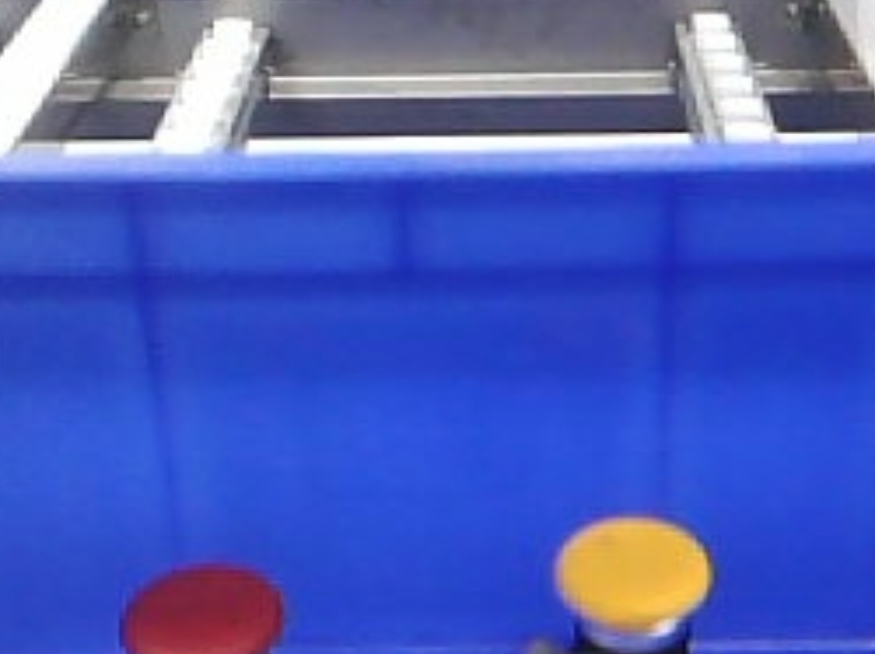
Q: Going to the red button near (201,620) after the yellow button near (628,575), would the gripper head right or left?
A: Left.
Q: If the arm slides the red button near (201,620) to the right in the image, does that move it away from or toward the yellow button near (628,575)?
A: Toward.
